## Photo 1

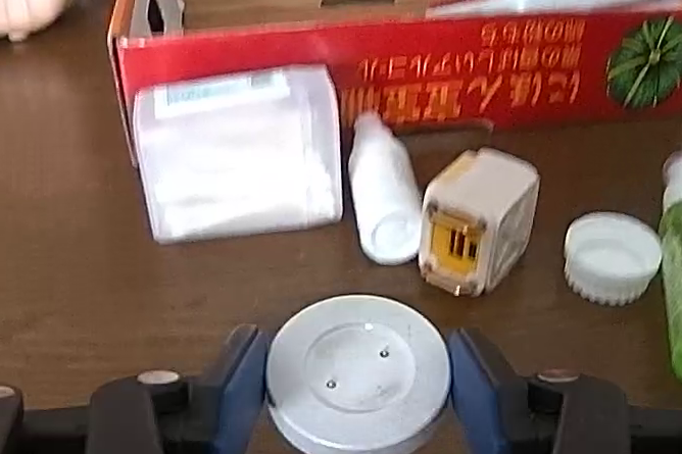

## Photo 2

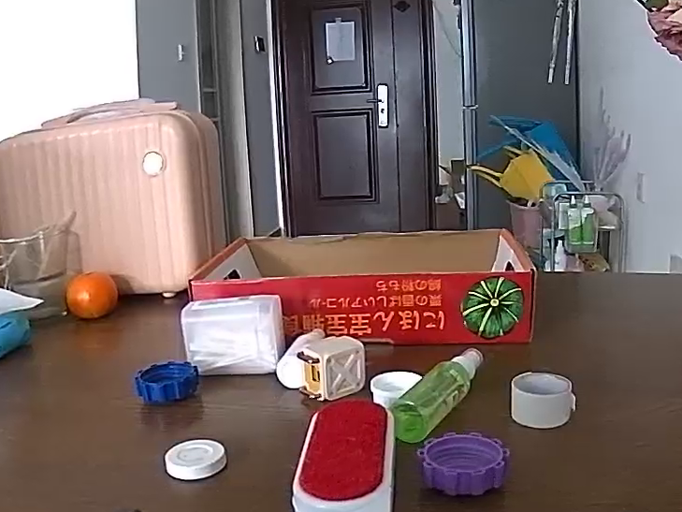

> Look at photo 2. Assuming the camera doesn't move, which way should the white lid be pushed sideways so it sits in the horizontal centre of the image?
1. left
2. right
2.
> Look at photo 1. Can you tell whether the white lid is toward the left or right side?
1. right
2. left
1.
